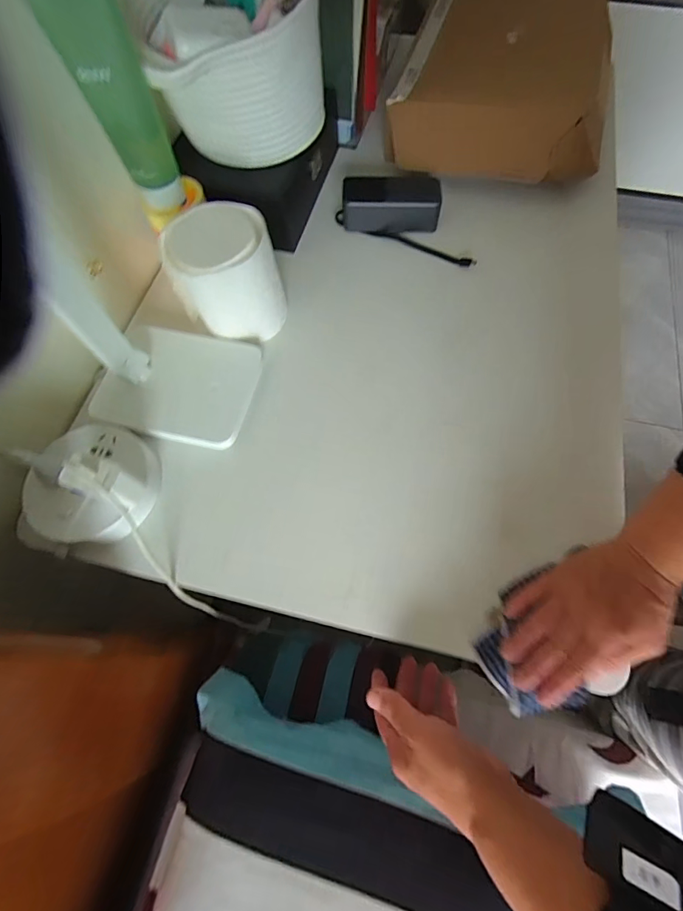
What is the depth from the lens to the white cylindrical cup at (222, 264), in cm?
46.9
